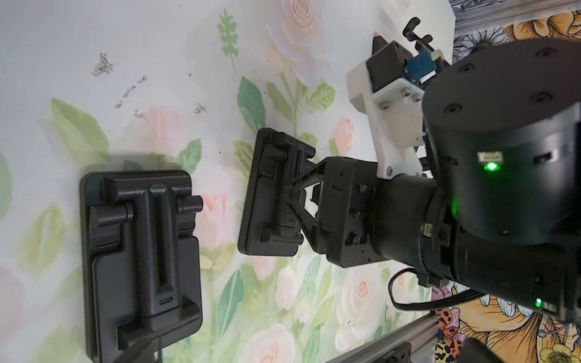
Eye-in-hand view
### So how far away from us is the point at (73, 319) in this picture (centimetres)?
20

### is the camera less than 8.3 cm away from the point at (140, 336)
no

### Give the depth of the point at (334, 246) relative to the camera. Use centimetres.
22

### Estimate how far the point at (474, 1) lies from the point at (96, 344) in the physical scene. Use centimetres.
93

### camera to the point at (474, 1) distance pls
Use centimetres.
74

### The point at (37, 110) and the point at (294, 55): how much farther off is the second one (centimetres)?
15

